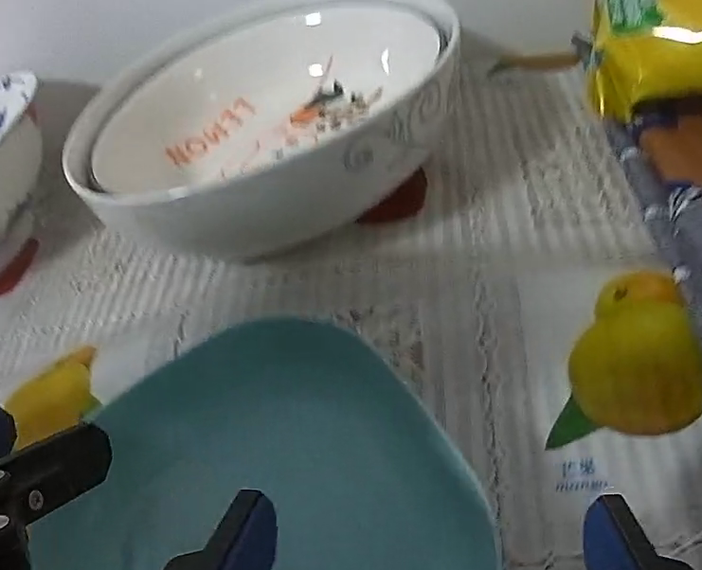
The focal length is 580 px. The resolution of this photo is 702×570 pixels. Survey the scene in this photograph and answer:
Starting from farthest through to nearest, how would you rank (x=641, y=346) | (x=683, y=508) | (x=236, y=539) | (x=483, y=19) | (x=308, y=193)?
(x=483, y=19)
(x=308, y=193)
(x=641, y=346)
(x=683, y=508)
(x=236, y=539)

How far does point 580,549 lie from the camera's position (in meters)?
0.15

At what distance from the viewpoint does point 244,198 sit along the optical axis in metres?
0.20

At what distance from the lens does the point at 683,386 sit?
171 millimetres

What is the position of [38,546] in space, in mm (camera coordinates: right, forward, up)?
(-115, 172, -88)

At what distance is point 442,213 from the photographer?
0.839 ft

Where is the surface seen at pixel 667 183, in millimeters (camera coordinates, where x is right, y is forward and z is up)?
(133, 222, 47)

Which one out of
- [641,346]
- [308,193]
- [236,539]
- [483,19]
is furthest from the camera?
[483,19]

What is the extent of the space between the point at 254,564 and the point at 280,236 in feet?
0.49

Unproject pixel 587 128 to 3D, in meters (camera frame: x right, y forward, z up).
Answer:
(0.118, 0.274, 0.083)

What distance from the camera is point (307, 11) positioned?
0.32m

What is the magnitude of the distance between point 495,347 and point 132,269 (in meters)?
0.19

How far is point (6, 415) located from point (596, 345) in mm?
209

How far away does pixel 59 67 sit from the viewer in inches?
14.29

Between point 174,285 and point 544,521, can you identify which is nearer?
point 544,521

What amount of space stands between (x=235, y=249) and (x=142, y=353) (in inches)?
2.39

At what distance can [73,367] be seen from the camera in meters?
0.24

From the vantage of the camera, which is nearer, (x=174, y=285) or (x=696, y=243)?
(x=696, y=243)

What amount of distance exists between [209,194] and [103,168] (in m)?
0.10

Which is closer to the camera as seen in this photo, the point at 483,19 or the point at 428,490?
the point at 428,490

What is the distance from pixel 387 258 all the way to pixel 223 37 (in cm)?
18.6

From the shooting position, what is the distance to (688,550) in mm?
136

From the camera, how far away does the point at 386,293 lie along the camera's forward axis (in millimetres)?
230
